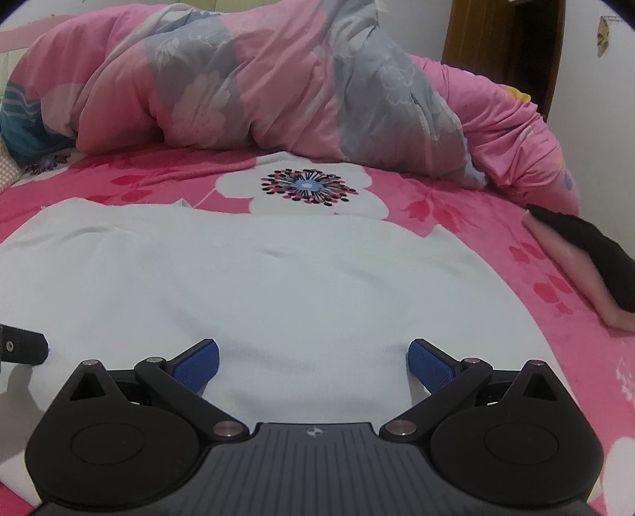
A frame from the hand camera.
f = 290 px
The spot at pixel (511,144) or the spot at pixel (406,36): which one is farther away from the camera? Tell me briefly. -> The spot at pixel (406,36), by depth.
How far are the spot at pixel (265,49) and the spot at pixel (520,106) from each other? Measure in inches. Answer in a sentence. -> My estimate is 22.4 inches.
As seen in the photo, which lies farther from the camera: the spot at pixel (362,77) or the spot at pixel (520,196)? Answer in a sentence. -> My answer is the spot at pixel (520,196).
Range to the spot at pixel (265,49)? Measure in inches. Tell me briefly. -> Roughly 14.1 inches from the viewpoint.
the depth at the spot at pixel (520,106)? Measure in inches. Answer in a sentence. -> It's roughly 19.0 inches from the lens.
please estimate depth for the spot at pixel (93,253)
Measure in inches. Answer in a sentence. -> It's about 7.6 inches away.
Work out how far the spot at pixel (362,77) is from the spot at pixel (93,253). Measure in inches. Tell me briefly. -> ~18.6 inches
